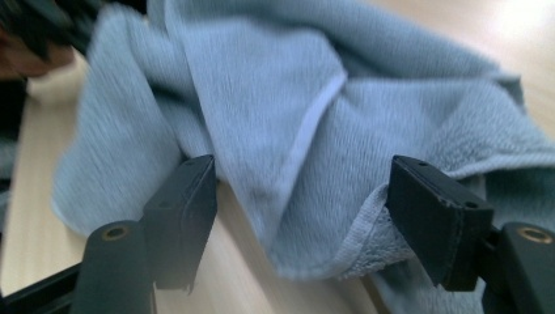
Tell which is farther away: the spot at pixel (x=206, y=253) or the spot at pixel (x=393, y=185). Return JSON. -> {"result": "spot at pixel (x=206, y=253)"}
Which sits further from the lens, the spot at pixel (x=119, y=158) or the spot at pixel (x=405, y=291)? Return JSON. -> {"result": "spot at pixel (x=119, y=158)"}
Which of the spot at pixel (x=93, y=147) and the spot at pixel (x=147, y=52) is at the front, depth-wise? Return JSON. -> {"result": "spot at pixel (x=93, y=147)"}
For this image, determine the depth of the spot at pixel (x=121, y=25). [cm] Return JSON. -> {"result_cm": 14.7}
